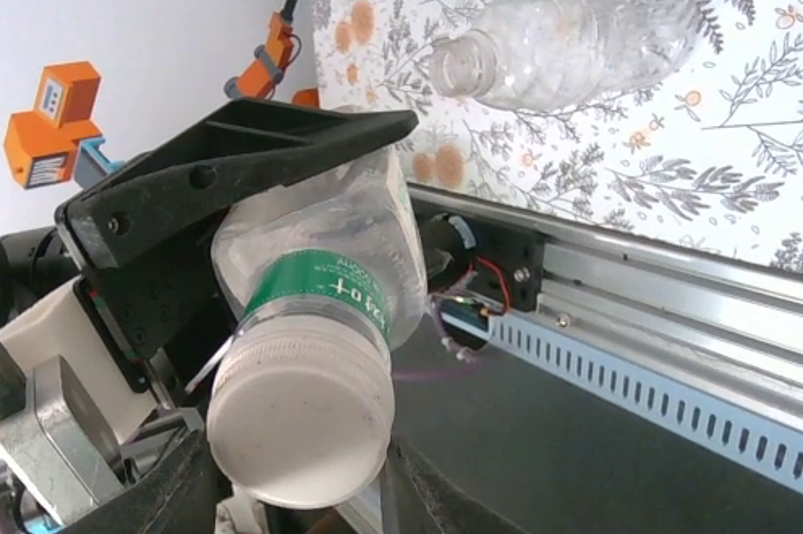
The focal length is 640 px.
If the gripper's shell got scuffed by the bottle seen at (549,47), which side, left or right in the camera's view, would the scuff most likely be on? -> right
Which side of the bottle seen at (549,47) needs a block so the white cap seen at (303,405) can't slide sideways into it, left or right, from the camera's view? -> left
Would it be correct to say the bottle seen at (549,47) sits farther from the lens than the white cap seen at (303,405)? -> yes
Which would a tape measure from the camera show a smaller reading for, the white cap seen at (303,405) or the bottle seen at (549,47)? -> the white cap
